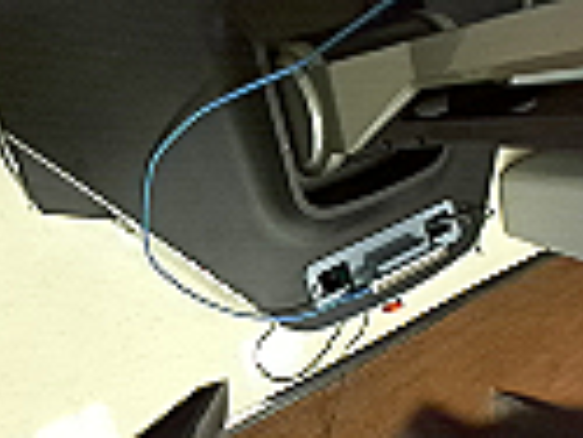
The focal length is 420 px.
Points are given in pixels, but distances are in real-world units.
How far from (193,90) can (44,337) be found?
1.721 feet

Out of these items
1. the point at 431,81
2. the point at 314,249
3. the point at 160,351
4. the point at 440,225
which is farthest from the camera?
the point at 160,351

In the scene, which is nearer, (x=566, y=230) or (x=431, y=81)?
(x=431, y=81)

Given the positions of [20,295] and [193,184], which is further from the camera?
[20,295]

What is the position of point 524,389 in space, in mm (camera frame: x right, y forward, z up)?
(637, 1158, -466)

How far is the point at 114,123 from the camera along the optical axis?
37.7 centimetres

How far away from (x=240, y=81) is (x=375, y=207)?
20.7 cm

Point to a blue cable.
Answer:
(165, 146)

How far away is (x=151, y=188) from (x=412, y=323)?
81.7cm

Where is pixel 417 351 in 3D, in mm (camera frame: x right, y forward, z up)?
(305, 1026, -322)

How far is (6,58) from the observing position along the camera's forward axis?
346 mm

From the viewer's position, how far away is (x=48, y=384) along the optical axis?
69.8 cm

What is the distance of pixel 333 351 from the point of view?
92.3cm

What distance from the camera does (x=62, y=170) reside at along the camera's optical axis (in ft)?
1.189

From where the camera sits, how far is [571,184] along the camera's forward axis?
91.4 centimetres

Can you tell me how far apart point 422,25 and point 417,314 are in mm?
778

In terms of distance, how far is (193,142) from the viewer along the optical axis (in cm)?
39.9

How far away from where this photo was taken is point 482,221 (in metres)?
0.567
